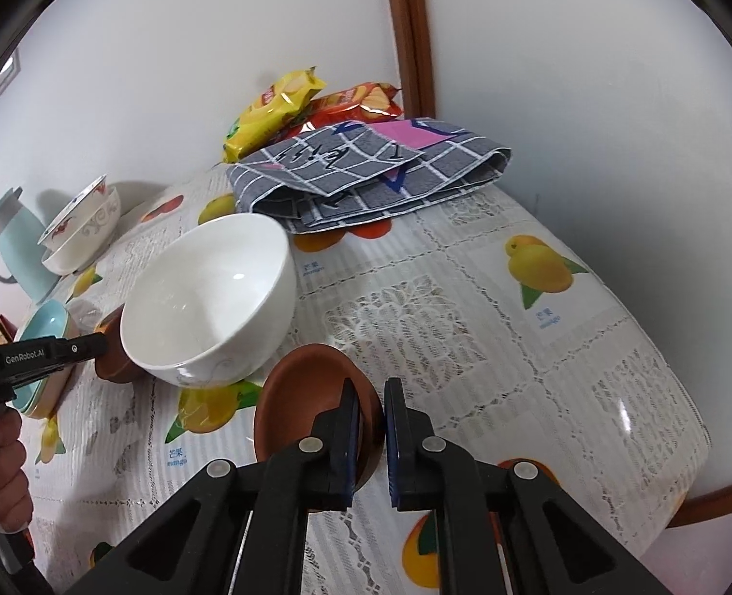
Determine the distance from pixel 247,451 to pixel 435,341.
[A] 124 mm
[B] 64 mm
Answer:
A
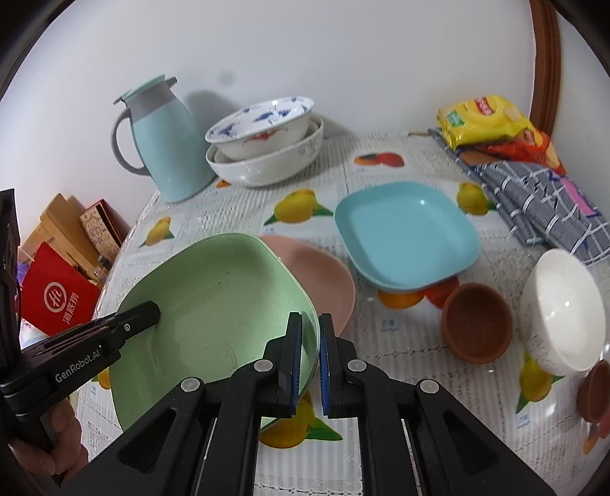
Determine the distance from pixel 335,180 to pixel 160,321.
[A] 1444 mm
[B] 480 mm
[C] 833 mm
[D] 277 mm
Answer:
D
